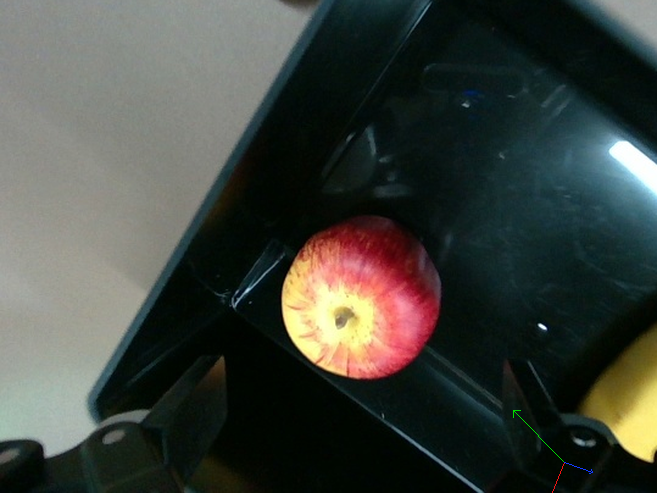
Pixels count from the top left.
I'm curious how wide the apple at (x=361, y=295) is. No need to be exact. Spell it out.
Sixty-seven millimetres

